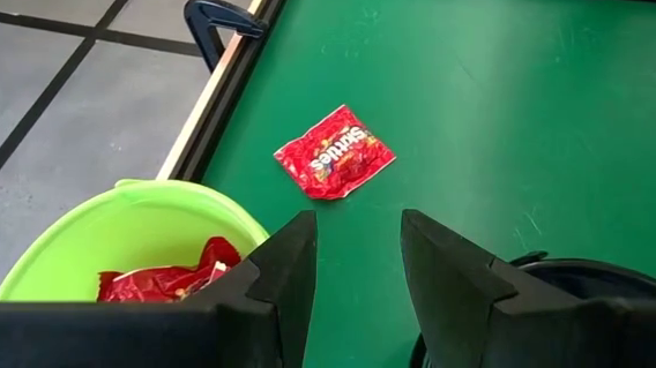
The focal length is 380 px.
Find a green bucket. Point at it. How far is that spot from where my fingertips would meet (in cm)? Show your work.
Where the fingertips would meet: pixel (364, 229), depth ≈ 11.0 cm
Green bucket: pixel (131, 228), depth ≈ 22.7 cm
Ahead = object depth − fingertip depth = 22.7 − 11.0 = 11.7 cm
Right of the fingertips ≈ -13.1 cm
Down from the fingertips ≈ 2.1 cm
Total distance = √(ahead² + right² + down²) = √(11.7² + (-13.1)² + 2.1²) = 17.7 cm
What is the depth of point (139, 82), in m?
1.566
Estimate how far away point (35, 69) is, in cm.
166.8
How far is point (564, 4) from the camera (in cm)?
40.1
